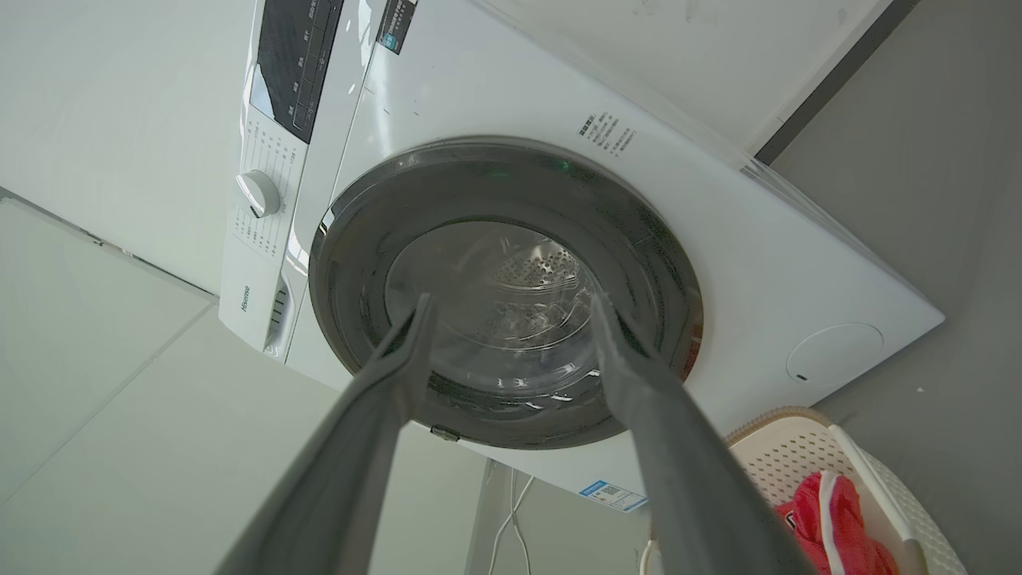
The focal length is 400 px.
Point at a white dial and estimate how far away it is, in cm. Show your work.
Pixel: (257, 190)
Endpoints: (249, 172), (267, 214)
Size in pixels = sqrt((267 - 249)**2 + (214 - 172)**2) = 46 px
Actual size ~ 5.2 cm
Depth = focal length * actual size / size in pixels = 400 * 5.2 / 46 = 45.2 cm
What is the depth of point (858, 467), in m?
0.340
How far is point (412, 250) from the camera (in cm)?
50.1
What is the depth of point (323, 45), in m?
0.370
